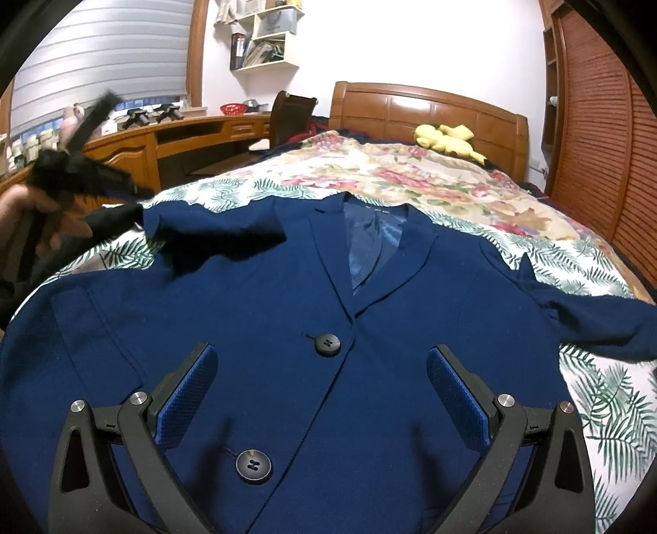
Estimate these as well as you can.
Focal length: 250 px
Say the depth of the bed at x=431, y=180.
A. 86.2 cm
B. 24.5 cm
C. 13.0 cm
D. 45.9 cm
A
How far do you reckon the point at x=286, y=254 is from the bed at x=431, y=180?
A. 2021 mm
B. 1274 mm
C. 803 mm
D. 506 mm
C
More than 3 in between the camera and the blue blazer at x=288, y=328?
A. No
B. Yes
B
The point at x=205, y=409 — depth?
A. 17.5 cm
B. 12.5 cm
B
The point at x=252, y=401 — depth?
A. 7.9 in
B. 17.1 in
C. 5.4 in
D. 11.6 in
C
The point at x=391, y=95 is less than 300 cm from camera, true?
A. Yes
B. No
A
